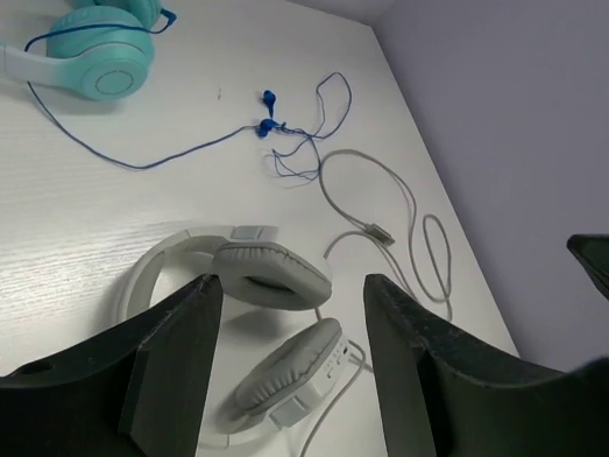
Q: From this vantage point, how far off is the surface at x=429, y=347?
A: Roughly 8.3 centimetres
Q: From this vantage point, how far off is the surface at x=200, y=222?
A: Roughly 46.3 centimetres
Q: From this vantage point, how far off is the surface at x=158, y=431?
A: Roughly 9.0 centimetres
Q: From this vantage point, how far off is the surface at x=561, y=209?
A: Roughly 73.9 centimetres
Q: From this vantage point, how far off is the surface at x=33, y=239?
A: Roughly 35.4 centimetres
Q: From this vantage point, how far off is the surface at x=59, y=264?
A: Roughly 36.0 centimetres
